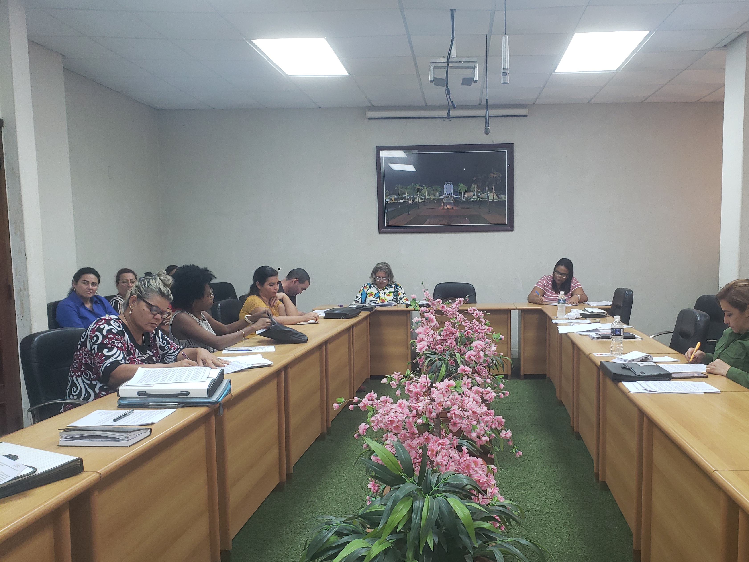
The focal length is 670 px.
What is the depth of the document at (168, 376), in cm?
273.6
